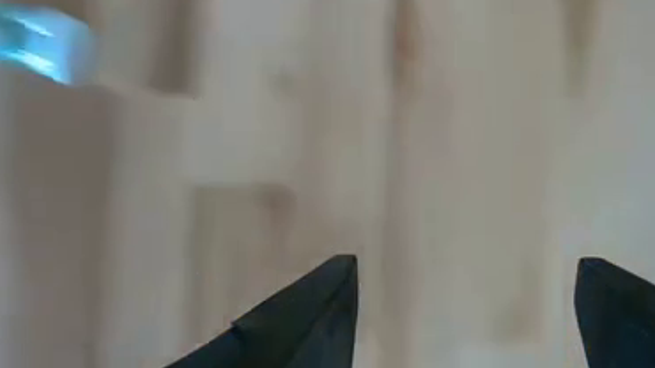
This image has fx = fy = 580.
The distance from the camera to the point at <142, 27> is 27.8 cm.
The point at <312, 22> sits 28.7 cm from the camera.
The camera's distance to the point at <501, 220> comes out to 29.3 cm.
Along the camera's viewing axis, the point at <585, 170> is 29.9 cm out.
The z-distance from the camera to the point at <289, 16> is 28.6 cm.
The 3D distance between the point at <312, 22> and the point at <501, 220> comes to 14.0 cm.
